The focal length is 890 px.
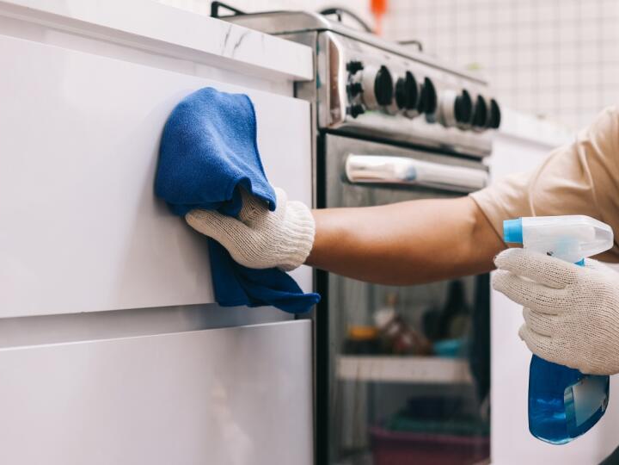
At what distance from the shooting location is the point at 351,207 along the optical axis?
3.62 ft

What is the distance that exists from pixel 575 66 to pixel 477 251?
163 cm

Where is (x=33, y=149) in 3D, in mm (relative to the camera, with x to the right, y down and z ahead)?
(-213, -64, 685)

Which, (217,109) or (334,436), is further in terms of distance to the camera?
(334,436)

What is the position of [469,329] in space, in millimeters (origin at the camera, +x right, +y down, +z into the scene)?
(268, 162, 1501)

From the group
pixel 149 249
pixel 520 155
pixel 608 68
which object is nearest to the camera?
pixel 149 249

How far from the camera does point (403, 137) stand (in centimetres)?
122

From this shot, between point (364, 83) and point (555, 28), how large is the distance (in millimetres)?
1643

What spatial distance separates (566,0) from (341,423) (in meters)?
1.83

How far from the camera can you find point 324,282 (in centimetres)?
107

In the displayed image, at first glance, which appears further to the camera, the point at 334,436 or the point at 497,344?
the point at 497,344

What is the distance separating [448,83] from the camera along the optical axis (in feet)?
4.41

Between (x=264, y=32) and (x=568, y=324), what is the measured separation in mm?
522

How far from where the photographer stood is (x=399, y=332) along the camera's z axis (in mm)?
1423

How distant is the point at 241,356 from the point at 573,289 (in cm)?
33

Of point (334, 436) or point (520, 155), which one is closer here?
point (334, 436)

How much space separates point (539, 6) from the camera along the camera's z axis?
101 inches

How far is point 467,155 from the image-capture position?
144 centimetres

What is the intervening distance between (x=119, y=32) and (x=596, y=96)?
1.99 metres

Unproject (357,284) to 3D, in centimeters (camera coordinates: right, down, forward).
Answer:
(6, 7, 115)

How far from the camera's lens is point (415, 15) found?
270 cm

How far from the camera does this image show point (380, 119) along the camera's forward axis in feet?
3.78

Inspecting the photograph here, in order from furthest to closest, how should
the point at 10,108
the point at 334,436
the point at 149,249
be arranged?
the point at 334,436, the point at 149,249, the point at 10,108
